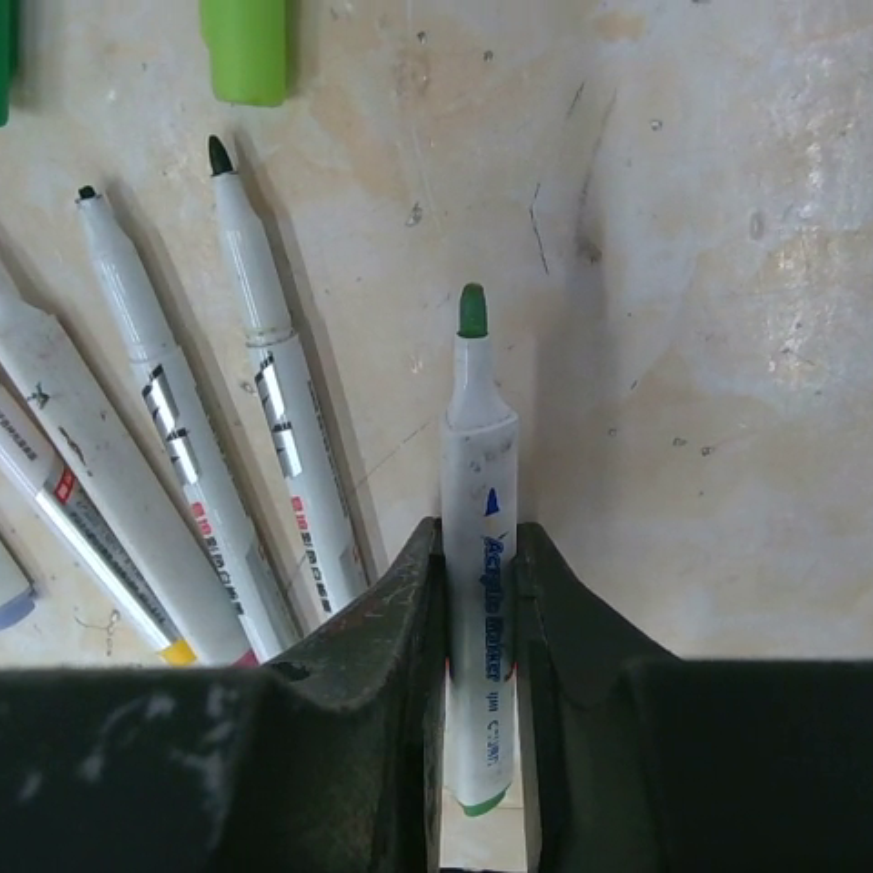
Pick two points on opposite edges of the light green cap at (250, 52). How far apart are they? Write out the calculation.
Real size ≈ 1.2 cm
Endpoints: (210, 52), (286, 52)
Size in the image = 286 - 210 = 76 px
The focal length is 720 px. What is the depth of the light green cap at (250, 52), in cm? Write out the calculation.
Depth = focal length * real size / size in the image = 720 * 1.2 / 76 = 11.4 cm
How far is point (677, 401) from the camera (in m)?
0.132
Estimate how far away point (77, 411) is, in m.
0.141
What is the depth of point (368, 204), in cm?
12.3
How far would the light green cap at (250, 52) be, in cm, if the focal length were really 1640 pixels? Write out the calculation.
Depth = focal length * real size / size in the image = 1640 * 1.2 / 76 = 25.9 cm
